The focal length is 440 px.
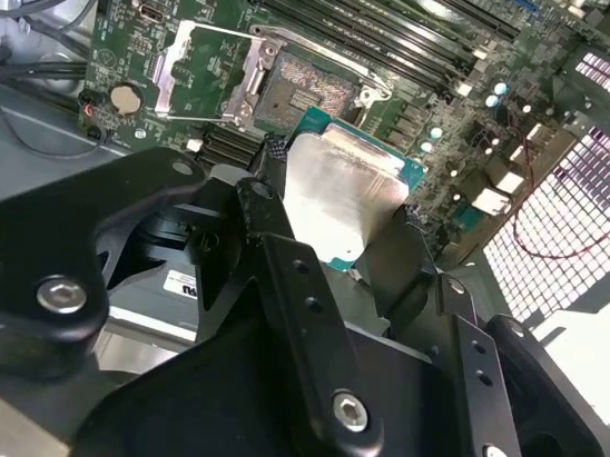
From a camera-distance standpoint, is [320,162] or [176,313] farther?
[176,313]

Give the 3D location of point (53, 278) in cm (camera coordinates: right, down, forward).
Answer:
(-3.6, 0.7, 6.3)

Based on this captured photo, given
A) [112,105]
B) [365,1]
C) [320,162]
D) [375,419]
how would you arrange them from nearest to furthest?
[375,419]
[320,162]
[365,1]
[112,105]

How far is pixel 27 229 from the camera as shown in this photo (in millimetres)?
69

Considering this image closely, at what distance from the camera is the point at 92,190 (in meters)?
0.08

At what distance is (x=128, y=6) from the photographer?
10.65 inches

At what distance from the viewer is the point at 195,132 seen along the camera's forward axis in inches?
11.94

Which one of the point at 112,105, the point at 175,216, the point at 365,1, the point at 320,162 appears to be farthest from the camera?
the point at 112,105

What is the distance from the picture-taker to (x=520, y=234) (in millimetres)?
298

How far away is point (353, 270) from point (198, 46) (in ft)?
0.64

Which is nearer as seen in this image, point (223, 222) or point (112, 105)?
point (223, 222)

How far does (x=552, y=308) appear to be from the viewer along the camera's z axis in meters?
0.25

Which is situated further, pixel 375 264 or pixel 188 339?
pixel 188 339

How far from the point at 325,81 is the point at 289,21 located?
0.144 feet

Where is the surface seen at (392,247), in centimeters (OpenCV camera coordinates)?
(2.8, 0.6, 14.3)

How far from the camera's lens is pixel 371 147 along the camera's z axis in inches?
5.66

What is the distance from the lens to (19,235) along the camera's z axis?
6.7 centimetres

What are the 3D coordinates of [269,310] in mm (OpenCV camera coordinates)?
(-6, 14, 77)

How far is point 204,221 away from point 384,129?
0.773 ft

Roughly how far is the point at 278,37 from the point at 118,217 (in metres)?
0.23

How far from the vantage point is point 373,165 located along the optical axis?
143 millimetres

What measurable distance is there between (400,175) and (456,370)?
0.258 feet

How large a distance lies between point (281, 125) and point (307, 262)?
0.24 meters
